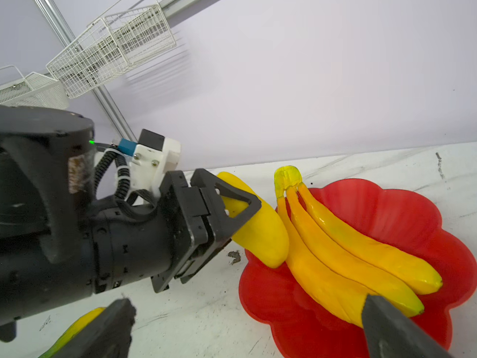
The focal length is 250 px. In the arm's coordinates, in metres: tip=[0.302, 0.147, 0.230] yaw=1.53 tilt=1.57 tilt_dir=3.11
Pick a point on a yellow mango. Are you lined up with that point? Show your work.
Yellow mango: pixel (259, 230)
Where the gripper would land, going straight down: below the picture
Gap right in the picture ≈ -0.016 m
Gap up in the picture ≈ 0.149 m
Picture right, in the arm's axes = (cos(yaw), sin(yaw)) = (cos(1.53), sin(1.53)) = (0.041, 0.999)
Picture up, in the arm's axes = (-sin(yaw), cos(yaw)) = (-0.999, 0.041)
Move = gap right * picture right + gap up * picture up = -0.016 * (0.041, 0.999) + 0.149 * (-0.999, 0.041) = (-0.150, -0.010) m
New position = tip + move = (0.302, 0.147) + (-0.150, -0.010) = (0.152, 0.137) m
Distance to move = sqrt((-0.150)^2 + (-0.010)^2) = 0.150 m
Lined up (within 0.02 m)? 0.150 >= 0.02, so no
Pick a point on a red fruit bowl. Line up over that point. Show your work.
Red fruit bowl: pixel (403, 215)
Where the gripper would land, going straight down: below the picture
Gap right in the picture ≈ 0.155 m
Gap up in the picture ≈ 0.195 m
Picture right, in the arm's axes = (cos(yaw), sin(yaw)) = (cos(1.53), sin(1.53)) = (0.041, 0.999)
Picture up, in the arm's axes = (-sin(yaw), cos(yaw)) = (-0.999, 0.041)
Move = gap right * picture right + gap up * picture up = 0.155 * (0.041, 0.999) + 0.195 * (-0.999, 0.041) = (-0.188, 0.163) m
New position = tip + move = (0.302, 0.147) + (-0.188, 0.163) = (0.114, 0.310) m
Distance to move = sqrt((-0.188)^2 + 0.163^2) = 0.249 m
Already lined up (within 0.02 m)? 0.249 >= 0.02, so no
